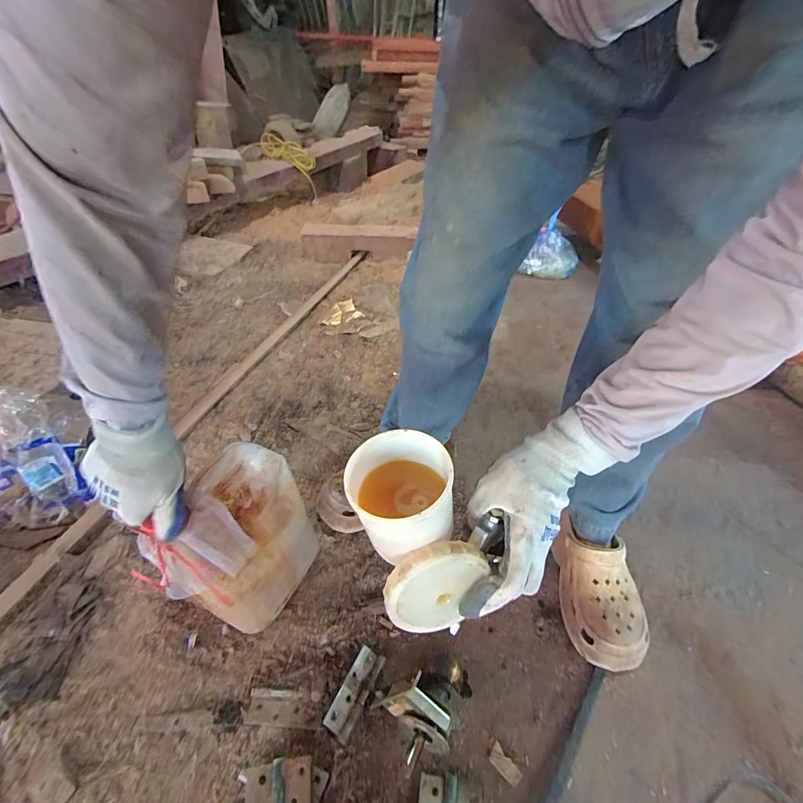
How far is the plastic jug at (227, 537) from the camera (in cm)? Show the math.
Endpoints: (167, 596), (291, 472)
Actual size ≈ 24.4 cm
Size in the image = √((291 − 167)² + (596 − 472)²) = 175 px
Focal length ≈ 370 px
Distance = focal length × actual size / size in the image = 370 × 24.4 / 175 = 51.6 cm
